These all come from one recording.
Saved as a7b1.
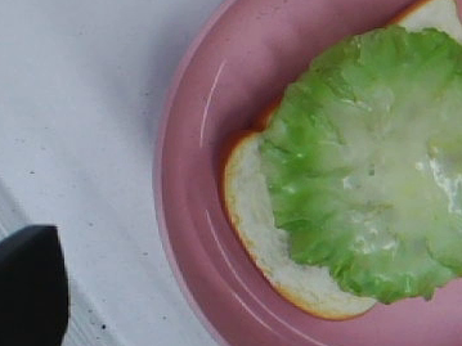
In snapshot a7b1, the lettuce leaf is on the right.
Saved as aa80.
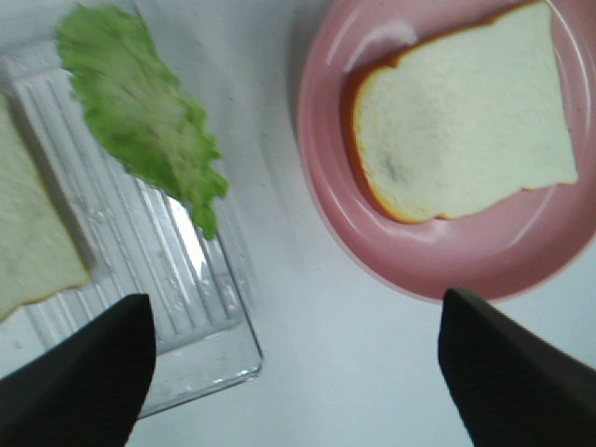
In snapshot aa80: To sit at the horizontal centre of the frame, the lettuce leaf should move right.
